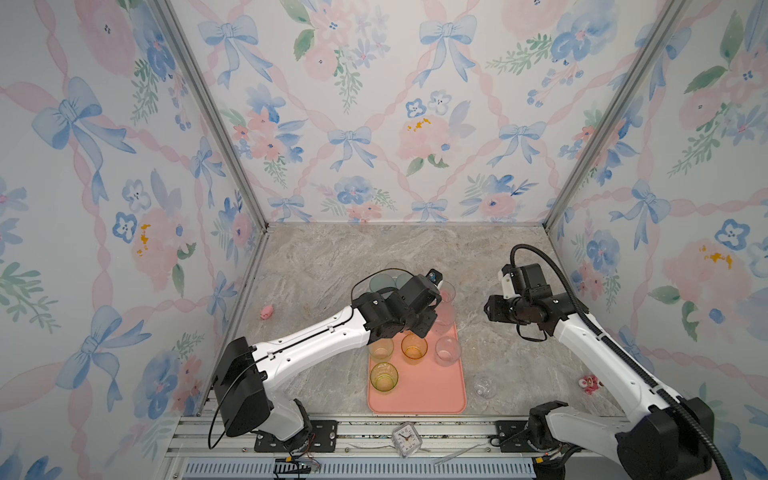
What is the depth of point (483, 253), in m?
1.160
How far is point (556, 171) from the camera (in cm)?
109.9
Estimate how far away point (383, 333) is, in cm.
52.7
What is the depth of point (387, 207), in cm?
123.1
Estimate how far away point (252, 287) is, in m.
1.071
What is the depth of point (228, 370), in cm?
43.3
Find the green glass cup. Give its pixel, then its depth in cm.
(384, 377), 84.6 cm
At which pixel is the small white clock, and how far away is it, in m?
(406, 438), 0.738 m
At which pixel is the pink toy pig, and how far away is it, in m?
(265, 313), 0.956 m
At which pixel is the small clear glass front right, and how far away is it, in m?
(485, 387), 0.824 m
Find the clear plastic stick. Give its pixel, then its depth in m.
(452, 456), 0.732 m
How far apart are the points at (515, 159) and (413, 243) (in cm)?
47.5
